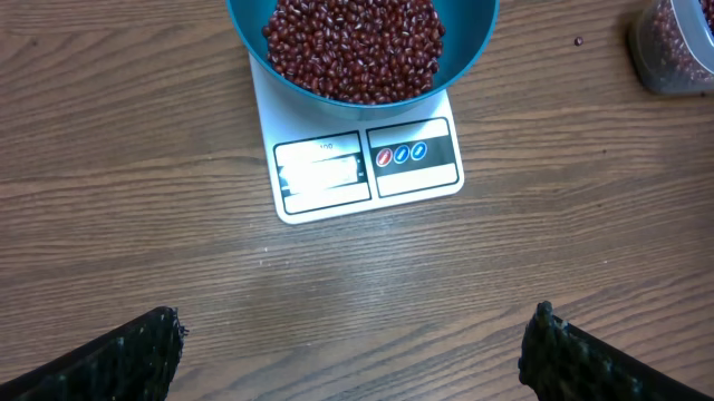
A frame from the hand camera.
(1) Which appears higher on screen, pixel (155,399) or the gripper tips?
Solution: In the photo, the gripper tips appear higher than pixel (155,399).
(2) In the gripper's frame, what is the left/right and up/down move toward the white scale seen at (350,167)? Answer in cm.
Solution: The in-plane displacement from the gripper axis to the white scale seen at (350,167) amounts to 0.5 centimetres to the left and 3.0 centimetres down.
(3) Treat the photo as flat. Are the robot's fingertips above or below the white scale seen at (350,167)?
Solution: The robot's fingertips appear below the white scale seen at (350,167) in the photo.
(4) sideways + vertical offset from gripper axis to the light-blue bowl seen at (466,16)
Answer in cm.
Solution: In gripper coordinates, pointing the fingers straight at the light-blue bowl seen at (466,16) calls for a shift of 7.6 centimetres to the right and 7.8 centimetres up.
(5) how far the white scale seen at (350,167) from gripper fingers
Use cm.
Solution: The fingertips are 20.0 centimetres from the white scale seen at (350,167).
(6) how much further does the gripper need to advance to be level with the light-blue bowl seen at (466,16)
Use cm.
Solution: 21.2 centimetres or so.
